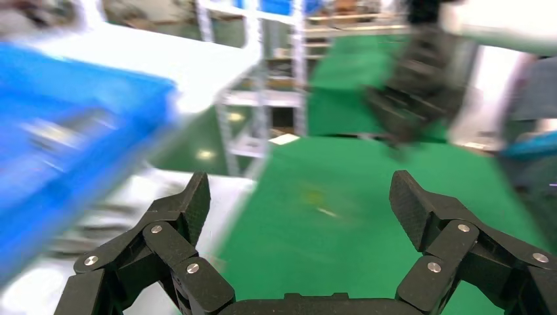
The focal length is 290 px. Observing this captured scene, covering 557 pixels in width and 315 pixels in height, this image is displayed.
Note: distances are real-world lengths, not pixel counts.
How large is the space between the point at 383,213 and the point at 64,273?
2.219 ft

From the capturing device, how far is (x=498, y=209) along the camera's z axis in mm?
561

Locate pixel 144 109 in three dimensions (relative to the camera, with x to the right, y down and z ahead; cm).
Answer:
(-17.6, -6.7, 37.2)

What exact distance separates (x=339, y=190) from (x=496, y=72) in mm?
1312

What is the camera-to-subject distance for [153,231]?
0.344 feet

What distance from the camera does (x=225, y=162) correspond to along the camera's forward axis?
2088mm

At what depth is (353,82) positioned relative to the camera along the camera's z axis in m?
1.200

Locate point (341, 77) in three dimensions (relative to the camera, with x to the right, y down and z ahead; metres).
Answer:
(0.274, -0.365, 1.249)

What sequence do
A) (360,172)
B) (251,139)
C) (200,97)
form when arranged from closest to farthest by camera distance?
(200,97) → (360,172) → (251,139)

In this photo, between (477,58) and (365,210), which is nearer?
(365,210)

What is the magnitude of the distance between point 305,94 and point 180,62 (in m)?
0.719

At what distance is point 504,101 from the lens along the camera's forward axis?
1.462 metres

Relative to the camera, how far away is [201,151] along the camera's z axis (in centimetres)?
224.8

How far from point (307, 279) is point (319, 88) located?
89.5 cm

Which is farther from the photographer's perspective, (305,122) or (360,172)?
(305,122)

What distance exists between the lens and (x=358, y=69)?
4.310 feet

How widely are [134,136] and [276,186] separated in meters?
0.377

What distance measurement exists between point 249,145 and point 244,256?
117.2cm

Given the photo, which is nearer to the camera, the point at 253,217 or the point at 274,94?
the point at 253,217

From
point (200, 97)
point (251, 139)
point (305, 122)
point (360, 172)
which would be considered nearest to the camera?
point (200, 97)

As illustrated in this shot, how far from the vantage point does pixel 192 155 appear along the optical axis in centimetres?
221.1

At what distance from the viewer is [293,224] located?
581 mm

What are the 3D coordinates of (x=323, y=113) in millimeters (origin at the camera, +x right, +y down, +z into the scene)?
(195, -211, 1262)
